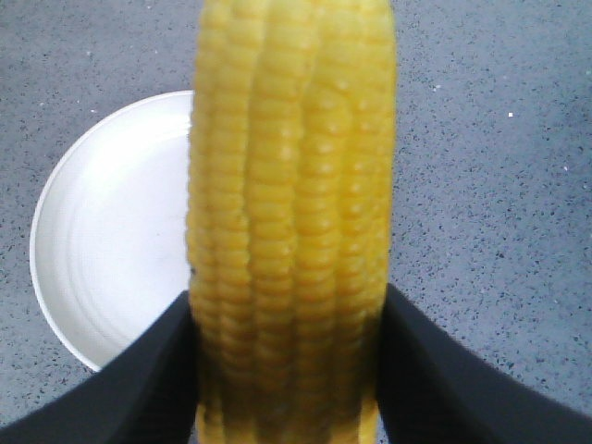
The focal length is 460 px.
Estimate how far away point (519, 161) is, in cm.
33.9
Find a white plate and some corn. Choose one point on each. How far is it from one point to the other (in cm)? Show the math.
White plate: at (109, 267), depth ≈ 30.3 cm
Corn: at (292, 136), depth ≈ 8.7 cm
Offset across the image ≈ 13.0 cm
Depth offset = 30.3 - 8.7 = 21.6 cm
Straight-line distance = sqrt(offset across the image^2 + depth offset^2) = sqrt(13.0^2 + 21.6^2) = 25.2 cm
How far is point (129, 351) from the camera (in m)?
0.087
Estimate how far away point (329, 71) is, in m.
0.086
